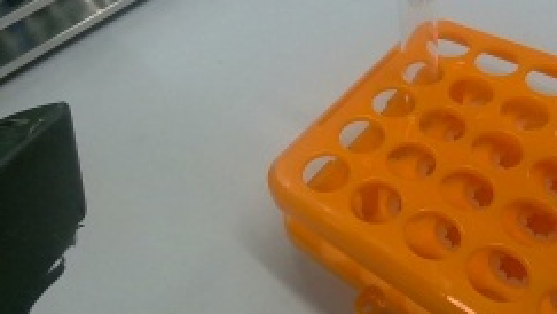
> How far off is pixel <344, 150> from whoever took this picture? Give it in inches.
Approximately 7.6 inches.
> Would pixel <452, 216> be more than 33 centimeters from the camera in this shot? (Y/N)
N
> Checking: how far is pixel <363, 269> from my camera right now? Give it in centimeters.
That's 18.5 centimeters.
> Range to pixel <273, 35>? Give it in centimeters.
32.7 centimeters, roughly.
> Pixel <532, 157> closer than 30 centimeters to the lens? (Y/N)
Y
